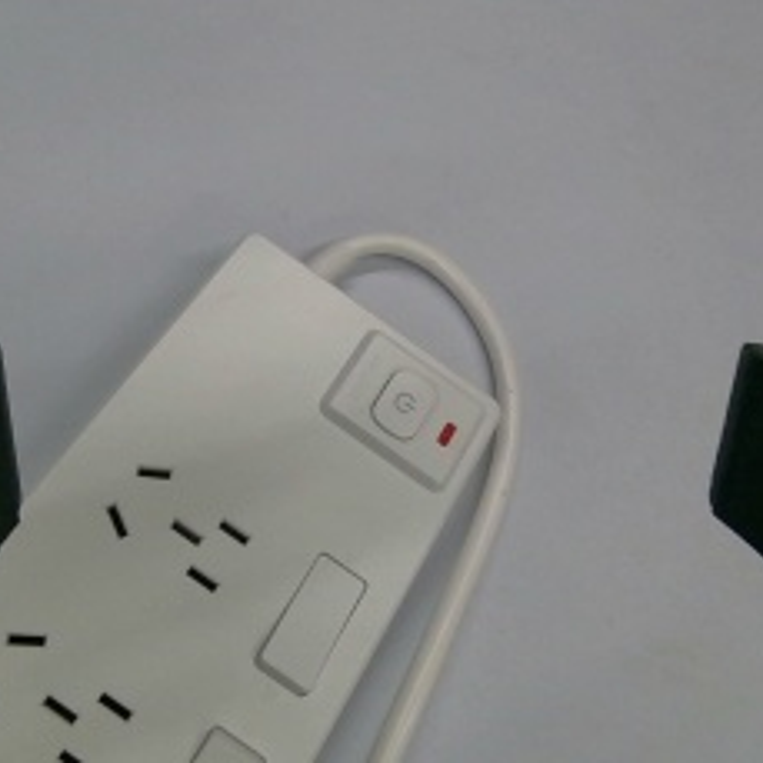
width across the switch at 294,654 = 0.5 inches
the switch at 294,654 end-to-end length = 1.1 inches
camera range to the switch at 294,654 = 6.5 inches
